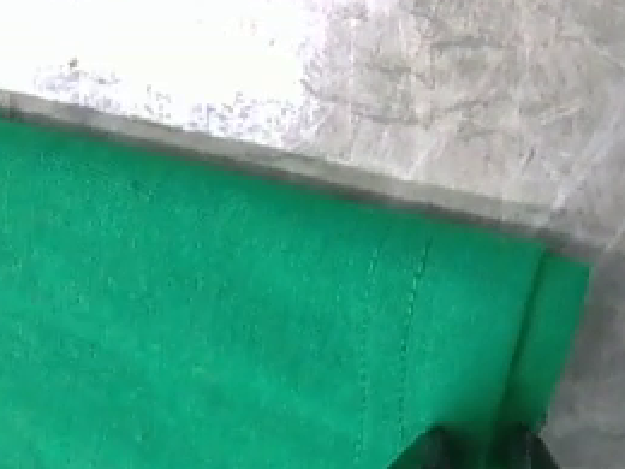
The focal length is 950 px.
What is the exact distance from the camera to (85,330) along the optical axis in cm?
15.9

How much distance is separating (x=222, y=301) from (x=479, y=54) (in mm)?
56

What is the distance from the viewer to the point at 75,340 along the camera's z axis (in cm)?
16.0

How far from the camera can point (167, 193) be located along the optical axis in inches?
5.56

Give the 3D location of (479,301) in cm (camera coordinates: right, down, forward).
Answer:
(2.4, 1.0, 13.5)

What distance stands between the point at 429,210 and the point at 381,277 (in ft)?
0.045

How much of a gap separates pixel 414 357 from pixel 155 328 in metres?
0.041

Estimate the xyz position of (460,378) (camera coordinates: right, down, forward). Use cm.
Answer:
(2.2, 2.2, 14.3)

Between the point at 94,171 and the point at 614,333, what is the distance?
7.7cm

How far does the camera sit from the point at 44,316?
15.9 centimetres

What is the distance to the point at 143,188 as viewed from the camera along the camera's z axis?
142 mm

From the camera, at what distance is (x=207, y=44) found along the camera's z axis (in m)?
0.129

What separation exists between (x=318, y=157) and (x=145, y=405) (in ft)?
0.190

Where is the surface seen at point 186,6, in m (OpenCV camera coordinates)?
(-0.015, -0.028, 0.127)

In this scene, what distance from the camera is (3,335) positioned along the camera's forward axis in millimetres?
164

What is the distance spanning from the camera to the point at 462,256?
13.2cm

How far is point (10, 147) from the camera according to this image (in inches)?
5.69
